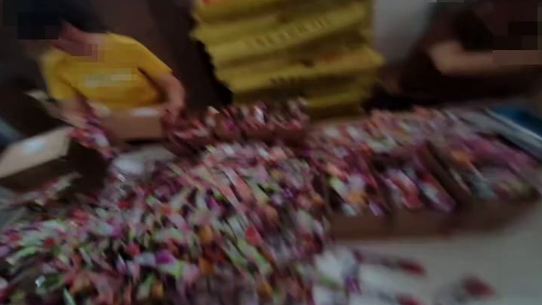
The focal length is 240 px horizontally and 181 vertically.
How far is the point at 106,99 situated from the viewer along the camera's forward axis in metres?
0.879

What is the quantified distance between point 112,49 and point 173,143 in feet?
1.799

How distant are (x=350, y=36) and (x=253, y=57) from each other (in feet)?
1.827

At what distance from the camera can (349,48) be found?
1.409m

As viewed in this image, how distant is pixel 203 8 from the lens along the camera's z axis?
1.083m

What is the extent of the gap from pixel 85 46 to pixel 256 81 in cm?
92.2

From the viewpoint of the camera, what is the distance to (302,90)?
1.597 metres

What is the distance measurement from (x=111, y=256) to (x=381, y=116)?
1.076 meters

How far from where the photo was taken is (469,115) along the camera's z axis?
37.60 inches

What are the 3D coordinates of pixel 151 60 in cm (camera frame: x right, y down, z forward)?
(-49.6, -50.9, 88.0)

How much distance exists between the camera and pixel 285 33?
1.204 meters

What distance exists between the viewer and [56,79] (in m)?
0.783

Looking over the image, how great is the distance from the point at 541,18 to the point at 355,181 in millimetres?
695

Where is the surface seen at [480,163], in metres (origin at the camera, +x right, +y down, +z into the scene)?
(0.451, 0.026, 0.607)

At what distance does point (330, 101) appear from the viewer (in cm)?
170.2

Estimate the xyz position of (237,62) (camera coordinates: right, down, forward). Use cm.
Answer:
(-20.3, -71.1, 133.4)

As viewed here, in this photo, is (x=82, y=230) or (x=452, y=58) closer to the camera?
(x=82, y=230)

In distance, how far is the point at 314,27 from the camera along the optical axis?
1202mm

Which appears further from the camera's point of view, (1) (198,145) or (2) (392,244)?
(1) (198,145)

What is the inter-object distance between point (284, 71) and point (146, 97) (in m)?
0.846
